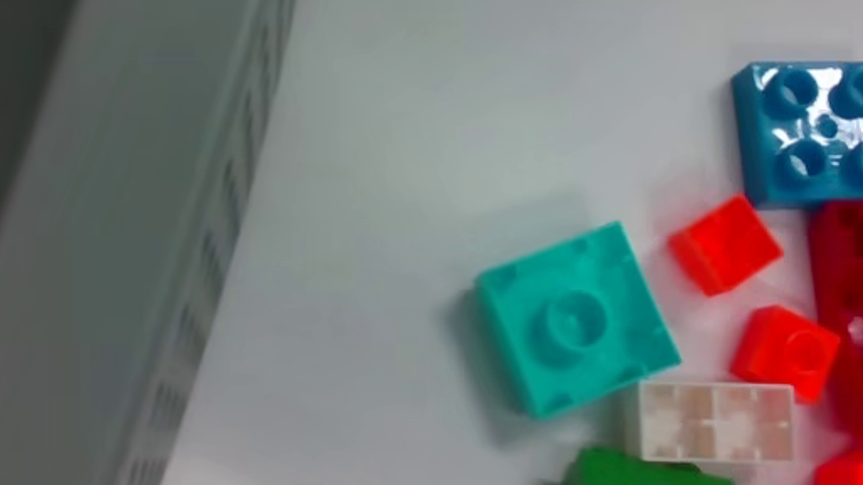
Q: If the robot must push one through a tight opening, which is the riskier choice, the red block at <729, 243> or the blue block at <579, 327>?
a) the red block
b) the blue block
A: b
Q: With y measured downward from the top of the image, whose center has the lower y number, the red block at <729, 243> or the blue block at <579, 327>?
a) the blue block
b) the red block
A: b
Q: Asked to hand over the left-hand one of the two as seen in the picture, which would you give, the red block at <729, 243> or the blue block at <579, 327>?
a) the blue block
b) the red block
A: a
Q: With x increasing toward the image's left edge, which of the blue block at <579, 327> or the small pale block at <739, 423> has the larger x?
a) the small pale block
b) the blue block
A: b
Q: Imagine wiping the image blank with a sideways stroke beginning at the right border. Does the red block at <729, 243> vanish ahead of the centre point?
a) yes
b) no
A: a
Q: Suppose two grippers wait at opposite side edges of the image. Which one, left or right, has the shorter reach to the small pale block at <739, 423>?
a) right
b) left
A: a
